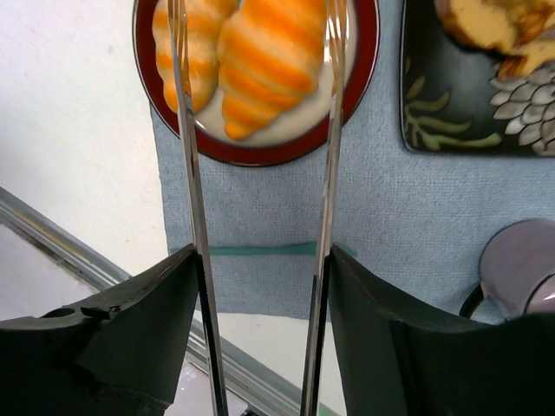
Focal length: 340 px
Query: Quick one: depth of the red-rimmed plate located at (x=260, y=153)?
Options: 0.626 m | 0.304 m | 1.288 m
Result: 0.304 m
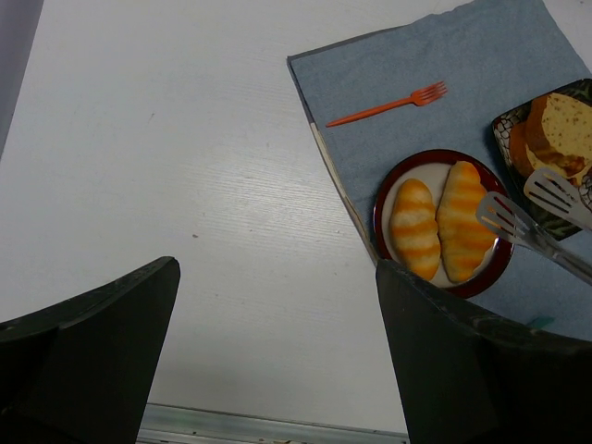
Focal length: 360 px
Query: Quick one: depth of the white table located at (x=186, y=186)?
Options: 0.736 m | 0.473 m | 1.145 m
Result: 0.473 m
